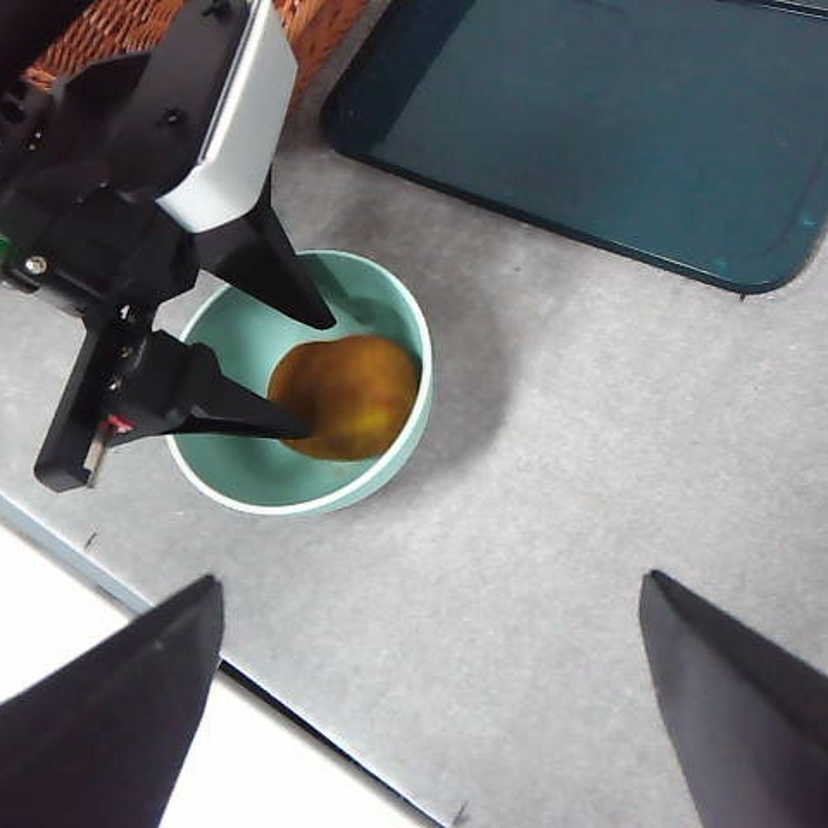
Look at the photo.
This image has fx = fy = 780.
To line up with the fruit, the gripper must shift left.
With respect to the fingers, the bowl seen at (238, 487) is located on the left.
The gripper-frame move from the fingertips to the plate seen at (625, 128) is 9.6 cm to the right, 6.3 cm up and 30.8 cm forward.
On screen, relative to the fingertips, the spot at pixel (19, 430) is higher.
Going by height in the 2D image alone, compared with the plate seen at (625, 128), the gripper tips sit lower.
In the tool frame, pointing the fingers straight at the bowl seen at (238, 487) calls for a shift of 8.1 cm to the left and 7.5 cm down.
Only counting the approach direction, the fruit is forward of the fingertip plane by 20.5 cm.
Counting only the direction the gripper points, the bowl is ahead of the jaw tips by 18.7 cm.
